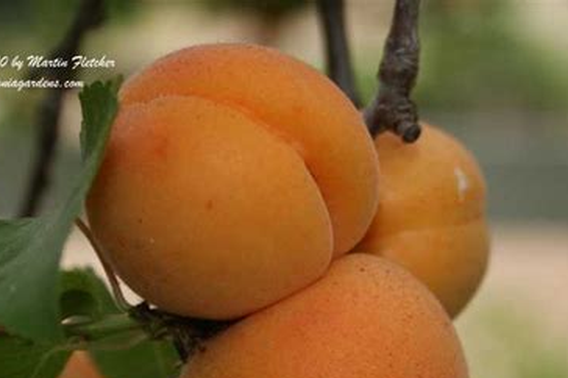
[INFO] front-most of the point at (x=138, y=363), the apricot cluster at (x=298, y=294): The apricot cluster at (x=298, y=294)
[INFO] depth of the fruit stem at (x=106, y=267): 39 cm
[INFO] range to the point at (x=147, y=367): 47 cm
